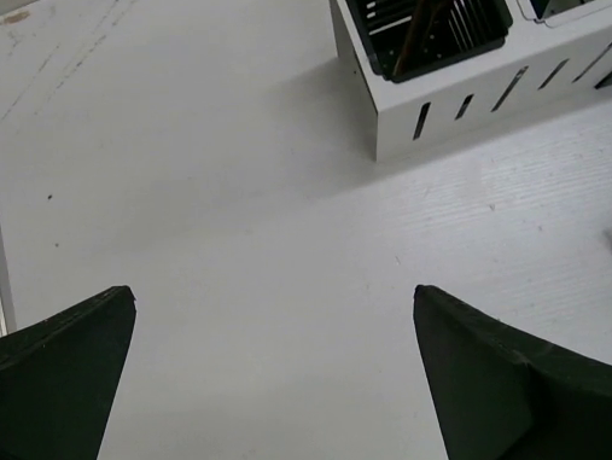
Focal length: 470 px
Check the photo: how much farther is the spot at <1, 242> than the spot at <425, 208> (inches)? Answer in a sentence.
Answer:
How much farther the spot at <1, 242> is than the spot at <425, 208> from the camera: 2.4 inches.
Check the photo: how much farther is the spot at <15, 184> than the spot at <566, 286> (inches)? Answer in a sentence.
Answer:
How much farther the spot at <15, 184> is than the spot at <566, 286> from the camera: 3.2 inches.
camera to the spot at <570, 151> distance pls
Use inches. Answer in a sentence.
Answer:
The spot at <570, 151> has a depth from the camera of 15.4 inches.
